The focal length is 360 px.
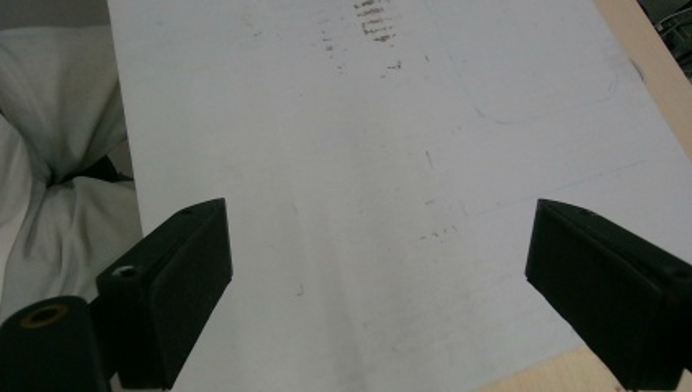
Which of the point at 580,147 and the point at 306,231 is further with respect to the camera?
the point at 580,147

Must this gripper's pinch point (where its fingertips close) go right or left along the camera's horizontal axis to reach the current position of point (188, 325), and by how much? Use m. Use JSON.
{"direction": "left", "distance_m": 0.042}

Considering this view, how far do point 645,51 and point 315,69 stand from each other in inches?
15.70

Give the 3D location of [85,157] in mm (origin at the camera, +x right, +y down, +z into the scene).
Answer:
(-340, -51, 462)

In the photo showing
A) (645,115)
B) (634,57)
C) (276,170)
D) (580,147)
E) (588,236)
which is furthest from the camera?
(634,57)

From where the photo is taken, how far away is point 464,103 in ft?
1.090

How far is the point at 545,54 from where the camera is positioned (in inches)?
14.36

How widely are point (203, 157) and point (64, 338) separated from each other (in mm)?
246

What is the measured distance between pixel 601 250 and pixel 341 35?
0.318m

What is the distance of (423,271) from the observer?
278mm

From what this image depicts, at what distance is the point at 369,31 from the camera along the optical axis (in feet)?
1.125

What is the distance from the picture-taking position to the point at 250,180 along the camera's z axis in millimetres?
282

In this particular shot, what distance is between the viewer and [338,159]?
298 mm

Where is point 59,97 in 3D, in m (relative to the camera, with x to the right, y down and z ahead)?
(-0.335, -0.117, 0.413)

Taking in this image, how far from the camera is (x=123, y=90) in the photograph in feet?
0.955

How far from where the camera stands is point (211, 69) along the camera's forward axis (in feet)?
1.009

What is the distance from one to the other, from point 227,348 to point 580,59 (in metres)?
0.431

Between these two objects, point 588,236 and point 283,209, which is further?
point 283,209

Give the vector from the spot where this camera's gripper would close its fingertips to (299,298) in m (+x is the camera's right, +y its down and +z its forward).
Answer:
(-0.042, 0.066, 0.148)

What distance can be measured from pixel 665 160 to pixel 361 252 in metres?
0.318

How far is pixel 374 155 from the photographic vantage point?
0.303 meters

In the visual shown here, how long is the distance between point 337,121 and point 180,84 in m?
0.137

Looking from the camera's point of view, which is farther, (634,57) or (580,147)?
(634,57)

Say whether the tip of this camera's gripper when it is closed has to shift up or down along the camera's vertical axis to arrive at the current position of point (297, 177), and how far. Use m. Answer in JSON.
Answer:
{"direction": "up", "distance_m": 0.024}

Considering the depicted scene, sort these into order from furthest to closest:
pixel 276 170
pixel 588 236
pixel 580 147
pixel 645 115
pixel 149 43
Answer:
pixel 645 115
pixel 580 147
pixel 149 43
pixel 276 170
pixel 588 236

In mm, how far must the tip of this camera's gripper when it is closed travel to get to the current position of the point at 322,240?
167

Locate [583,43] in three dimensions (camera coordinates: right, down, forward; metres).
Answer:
(0.257, -0.165, 0.377)
